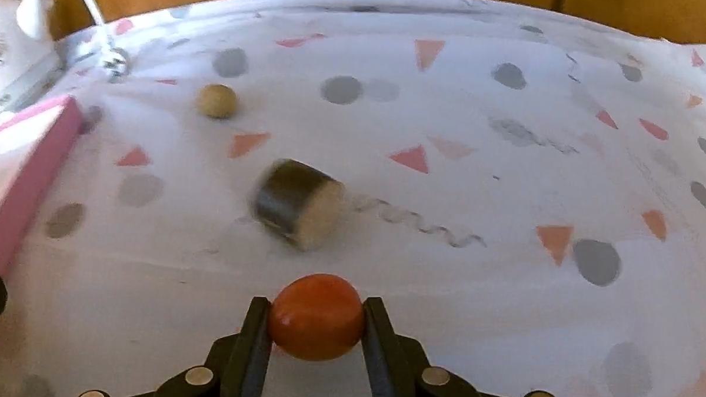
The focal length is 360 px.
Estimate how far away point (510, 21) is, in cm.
32.1
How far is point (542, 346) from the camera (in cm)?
12.1
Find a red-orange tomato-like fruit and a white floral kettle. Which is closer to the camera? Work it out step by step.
Red-orange tomato-like fruit: pixel (315, 319), depth ≈ 10.4 cm
White floral kettle: pixel (27, 66), depth ≈ 32.7 cm
Compare the depths: 10.4 < 32.7
Closer to the camera: red-orange tomato-like fruit
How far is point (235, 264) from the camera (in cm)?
16.4
